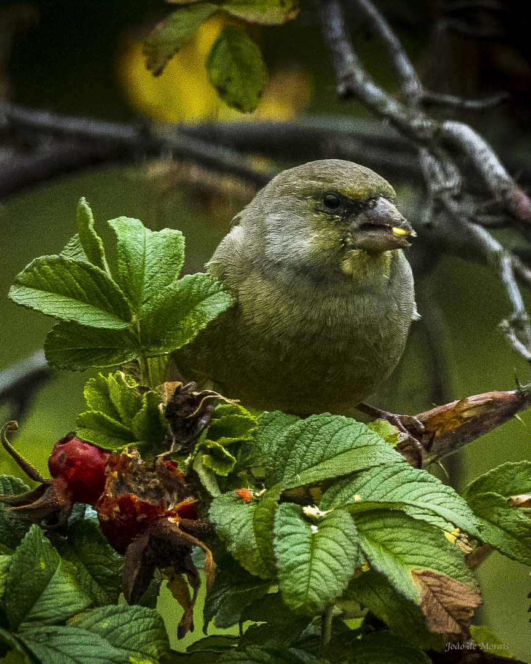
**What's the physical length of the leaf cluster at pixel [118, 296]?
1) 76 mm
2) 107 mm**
1

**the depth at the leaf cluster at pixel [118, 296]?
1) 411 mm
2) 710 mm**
1

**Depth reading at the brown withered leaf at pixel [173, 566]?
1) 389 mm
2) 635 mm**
1

